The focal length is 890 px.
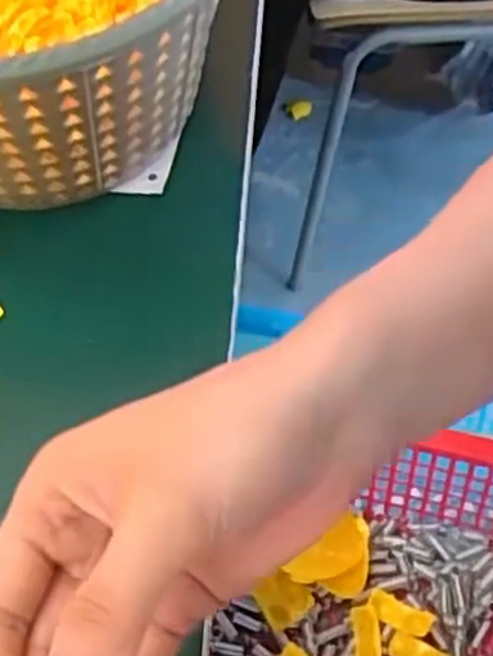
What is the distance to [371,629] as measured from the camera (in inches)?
17.68

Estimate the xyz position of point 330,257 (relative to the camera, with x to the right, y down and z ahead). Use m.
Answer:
(0.126, -0.105, 1.357)

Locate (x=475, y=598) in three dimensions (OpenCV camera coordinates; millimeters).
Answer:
(117, 139, 450)

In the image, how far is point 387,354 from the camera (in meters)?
0.26

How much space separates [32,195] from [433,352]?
23.6cm

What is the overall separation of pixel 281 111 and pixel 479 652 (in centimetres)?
125.4

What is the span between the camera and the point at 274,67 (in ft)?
3.44

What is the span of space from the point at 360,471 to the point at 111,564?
0.08 metres

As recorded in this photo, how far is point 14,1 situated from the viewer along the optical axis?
17.84 inches

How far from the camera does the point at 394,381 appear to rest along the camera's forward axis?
0.26m

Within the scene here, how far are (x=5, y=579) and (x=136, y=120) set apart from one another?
0.24 m

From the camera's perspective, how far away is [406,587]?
1.510ft

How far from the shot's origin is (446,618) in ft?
1.48

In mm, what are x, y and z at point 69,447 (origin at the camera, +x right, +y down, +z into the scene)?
(-49, 33, 243)

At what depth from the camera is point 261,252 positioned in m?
1.37

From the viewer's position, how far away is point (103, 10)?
46.2cm
